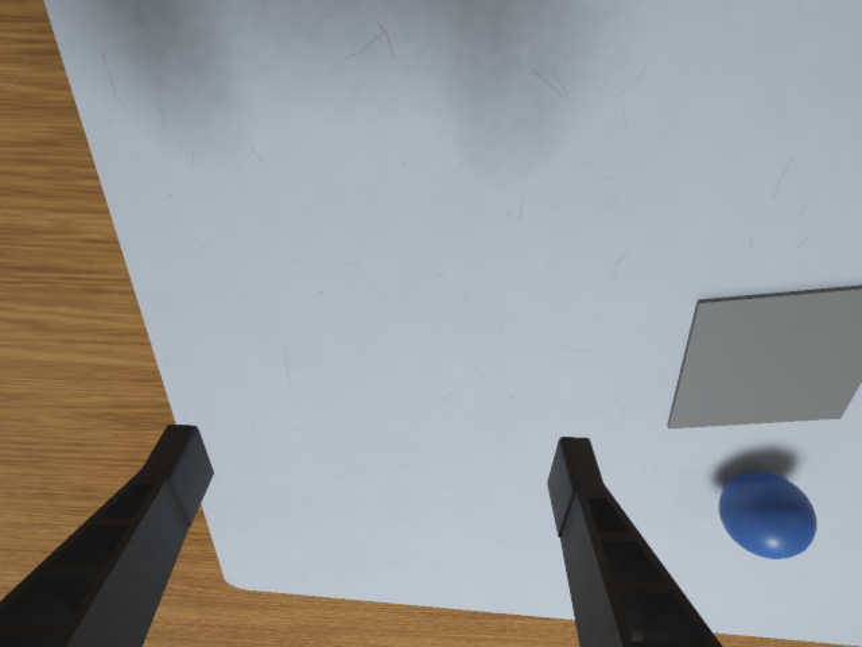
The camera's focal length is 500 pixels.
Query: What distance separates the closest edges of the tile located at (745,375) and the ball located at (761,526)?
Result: about 3 cm
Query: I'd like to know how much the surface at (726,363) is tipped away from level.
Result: about 0°
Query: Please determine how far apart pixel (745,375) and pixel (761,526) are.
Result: about 8 cm
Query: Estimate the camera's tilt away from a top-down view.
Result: about 39°
